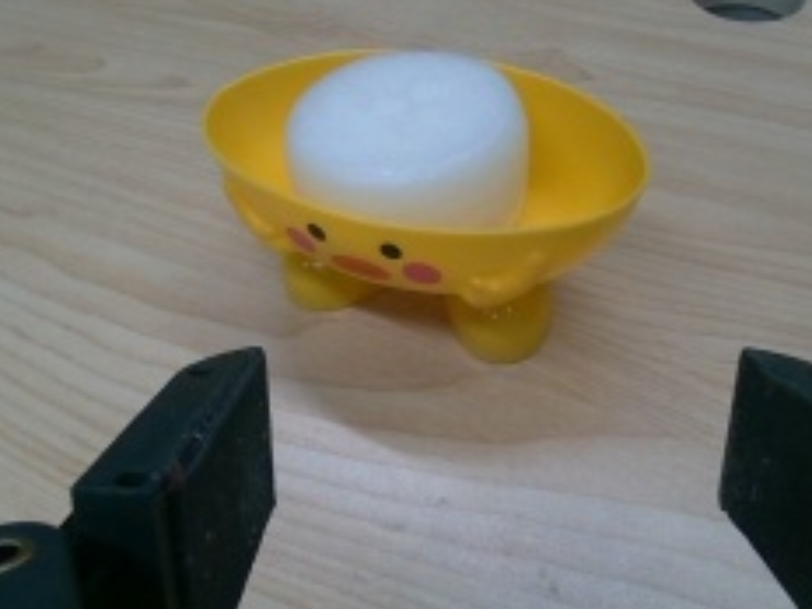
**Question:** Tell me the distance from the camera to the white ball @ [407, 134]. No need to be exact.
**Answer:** 7 inches.

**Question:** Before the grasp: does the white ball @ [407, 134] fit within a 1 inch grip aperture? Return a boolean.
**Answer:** False

